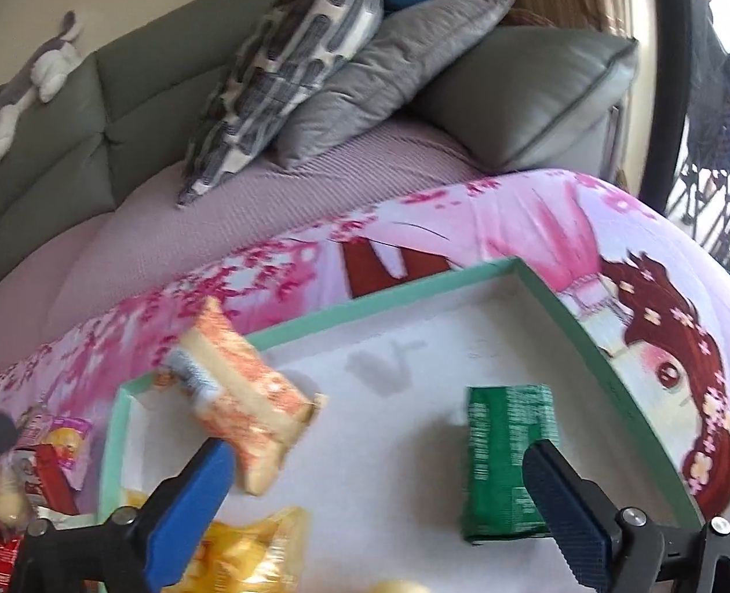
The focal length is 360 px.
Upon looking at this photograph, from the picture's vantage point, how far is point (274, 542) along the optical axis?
11.2 centimetres

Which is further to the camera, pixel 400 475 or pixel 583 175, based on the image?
pixel 583 175

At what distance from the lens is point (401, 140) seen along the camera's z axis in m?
0.457

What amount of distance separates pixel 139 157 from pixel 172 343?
771 millimetres

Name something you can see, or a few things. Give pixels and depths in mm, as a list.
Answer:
- yellow bag (248, 572): 98 mm
- green packet (503, 462): 130 mm
- tray (369, 303): 219 mm

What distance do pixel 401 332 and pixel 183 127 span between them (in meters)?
0.844

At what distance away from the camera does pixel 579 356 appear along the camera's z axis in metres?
0.172

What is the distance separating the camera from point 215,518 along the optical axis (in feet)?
0.514

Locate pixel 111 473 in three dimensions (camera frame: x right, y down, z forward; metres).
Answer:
(-0.161, 0.104, 0.161)

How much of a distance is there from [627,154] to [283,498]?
902 millimetres

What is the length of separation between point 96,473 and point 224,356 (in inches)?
6.49

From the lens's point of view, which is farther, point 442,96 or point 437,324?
point 442,96

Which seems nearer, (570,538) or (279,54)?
(570,538)

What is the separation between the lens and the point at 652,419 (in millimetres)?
143

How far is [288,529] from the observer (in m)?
0.117

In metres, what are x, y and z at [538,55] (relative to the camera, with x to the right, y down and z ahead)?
(0.216, -0.321, 0.343)

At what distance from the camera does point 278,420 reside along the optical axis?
16.6 centimetres

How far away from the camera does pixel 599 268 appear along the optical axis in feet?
0.762
